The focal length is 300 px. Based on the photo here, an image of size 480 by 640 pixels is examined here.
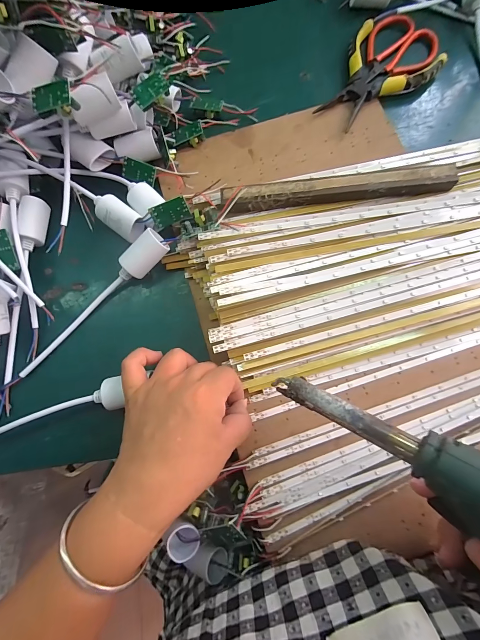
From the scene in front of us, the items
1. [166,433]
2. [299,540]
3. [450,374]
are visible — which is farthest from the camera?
[450,374]

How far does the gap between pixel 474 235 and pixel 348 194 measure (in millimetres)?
114

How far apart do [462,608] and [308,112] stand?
1.383 ft

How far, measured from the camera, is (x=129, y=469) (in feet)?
0.620

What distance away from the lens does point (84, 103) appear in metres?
0.249

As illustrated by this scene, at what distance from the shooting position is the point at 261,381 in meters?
0.264

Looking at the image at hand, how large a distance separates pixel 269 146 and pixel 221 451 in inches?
12.27

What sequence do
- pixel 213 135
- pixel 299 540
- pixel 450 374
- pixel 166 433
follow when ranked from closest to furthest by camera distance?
pixel 166 433, pixel 299 540, pixel 450 374, pixel 213 135

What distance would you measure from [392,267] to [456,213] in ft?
0.263

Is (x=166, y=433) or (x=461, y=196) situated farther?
(x=461, y=196)

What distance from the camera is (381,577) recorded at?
17.7 centimetres

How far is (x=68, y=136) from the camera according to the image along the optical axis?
28.3 centimetres

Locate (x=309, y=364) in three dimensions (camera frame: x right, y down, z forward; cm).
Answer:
(6.2, 4.0, 26.4)

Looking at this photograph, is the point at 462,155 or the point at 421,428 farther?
the point at 462,155

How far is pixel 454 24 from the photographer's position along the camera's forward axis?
1.141 ft

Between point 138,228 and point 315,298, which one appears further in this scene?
point 138,228

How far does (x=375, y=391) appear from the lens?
10.55 inches

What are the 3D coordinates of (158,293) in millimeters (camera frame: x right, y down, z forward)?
(-82, -27, 296)

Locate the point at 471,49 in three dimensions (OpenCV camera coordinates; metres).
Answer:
(0.268, -0.312, 0.341)

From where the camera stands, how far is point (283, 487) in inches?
9.87

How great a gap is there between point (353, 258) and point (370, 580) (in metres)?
0.229

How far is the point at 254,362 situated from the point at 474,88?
1.306 feet

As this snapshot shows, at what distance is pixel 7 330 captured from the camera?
274 millimetres
